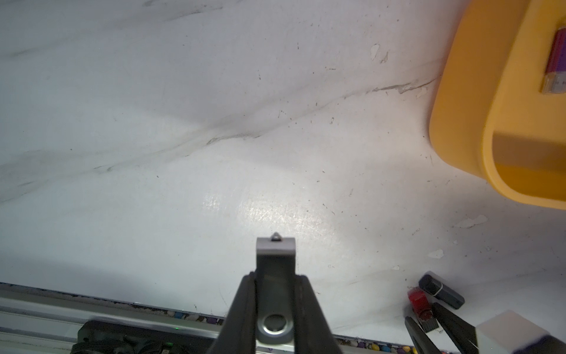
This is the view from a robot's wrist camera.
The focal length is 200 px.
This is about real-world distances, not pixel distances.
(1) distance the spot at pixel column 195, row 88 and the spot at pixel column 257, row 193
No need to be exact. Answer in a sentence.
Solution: The estimated distance from the spot at pixel column 257, row 193 to the spot at pixel column 195, row 88 is 4 inches.
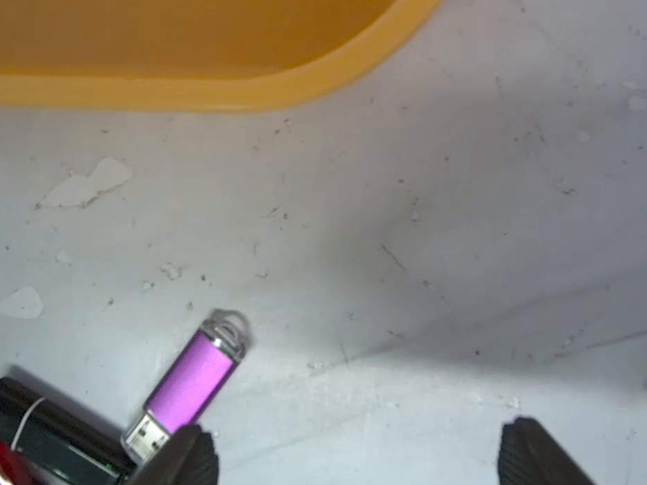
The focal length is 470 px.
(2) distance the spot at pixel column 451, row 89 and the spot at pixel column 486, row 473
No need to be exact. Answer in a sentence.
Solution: The estimated distance from the spot at pixel column 486, row 473 to the spot at pixel column 451, row 89 is 5 inches.
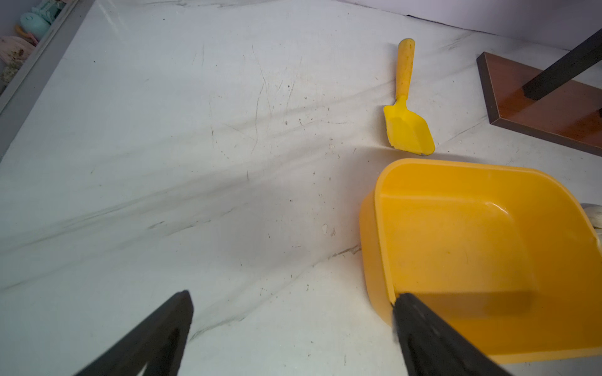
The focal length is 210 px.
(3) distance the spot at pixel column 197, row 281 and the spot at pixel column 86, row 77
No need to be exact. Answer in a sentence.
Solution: The estimated distance from the spot at pixel column 86, row 77 to the spot at pixel column 197, row 281 is 11 inches.
